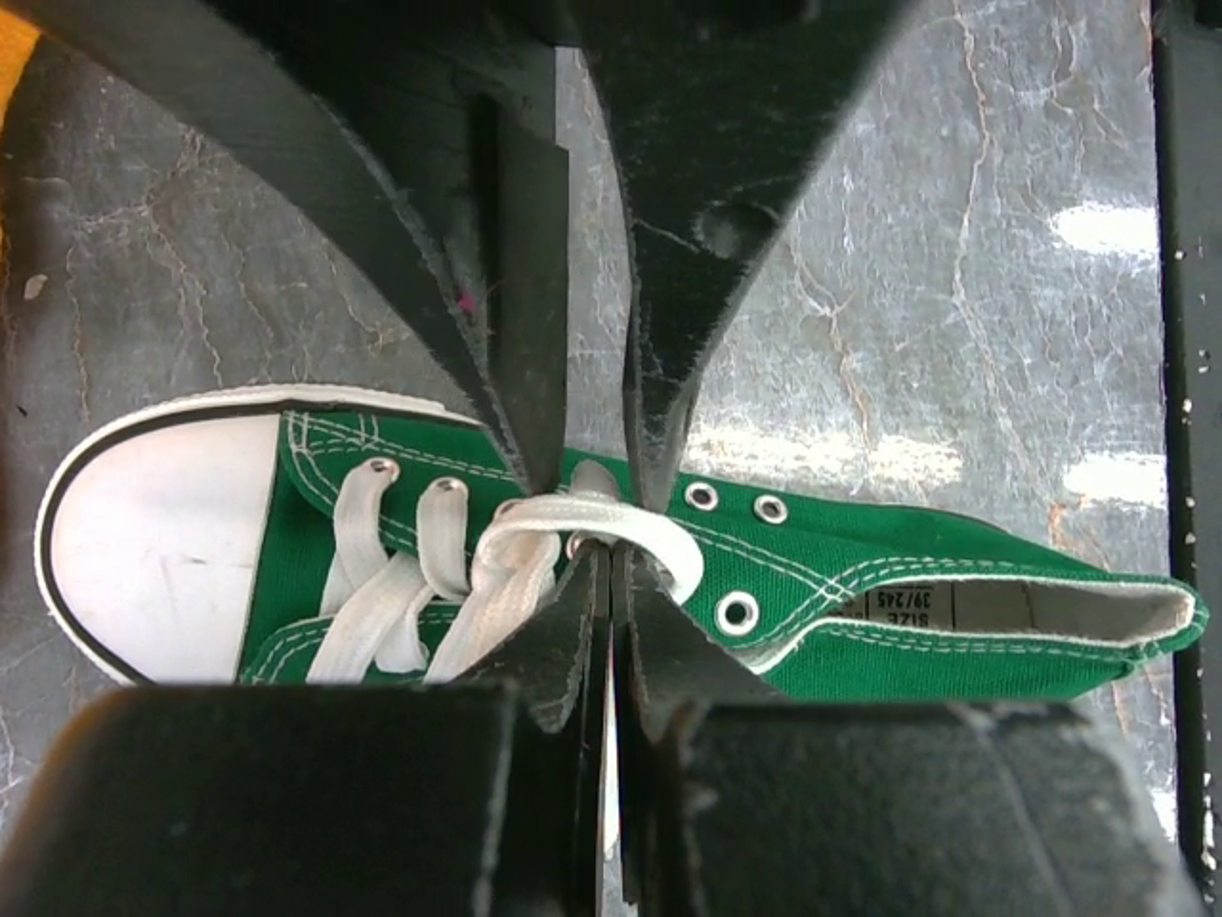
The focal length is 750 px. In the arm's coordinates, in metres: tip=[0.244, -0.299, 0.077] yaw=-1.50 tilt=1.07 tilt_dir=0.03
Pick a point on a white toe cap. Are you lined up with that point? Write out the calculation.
White toe cap: pixel (149, 533)
Going straight down, the gripper lands at: (613, 554)
Error right in the picture ≈ -0.103 m
Error up in the picture ≈ 0.006 m
Picture right, in the arm's axes = (cos(yaw), sin(yaw)) = (cos(-1.50), sin(-1.50)) = (0.071, -0.997)
Picture up, in the arm's axes = (-sin(yaw), cos(yaw)) = (0.997, 0.071)
Move = error right × picture right + error up × picture up = -0.103 × (0.071, -0.997) + 0.006 × (0.997, 0.071) = (-0.001, 0.103) m
Goal = tip + move = (0.244, -0.299) + (-0.001, 0.103) = (0.243, -0.196) m
Length of the move = √((-0.001)² + 0.103²) = 0.103 m
Lined up (within 0.02 m)? 0.103 ≥ 0.02, so no
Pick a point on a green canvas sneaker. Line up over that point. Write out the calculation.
Green canvas sneaker: pixel (294, 533)
Going straight down, the gripper lands at: (613, 554)
Error right in the picture ≈ -0.071 m
Error up in the picture ≈ 0.006 m
Picture right, in the arm's axes = (cos(yaw), sin(yaw)) = (cos(-1.50), sin(-1.50)) = (0.071, -0.997)
Picture up, in the arm's axes = (-sin(yaw), cos(yaw)) = (0.997, 0.071)
Move = error right × picture right + error up × picture up = -0.071 × (0.071, -0.997) + 0.006 × (0.997, 0.071) = (0.001, 0.071) m
Goal = tip + move = (0.244, -0.299) + (0.001, 0.071) = (0.245, -0.228) m
Length of the move = √(0.001² + 0.071²) = 0.071 m
Lined up to begin with (within 0.02 m)? 0.071 ≥ 0.02, so no
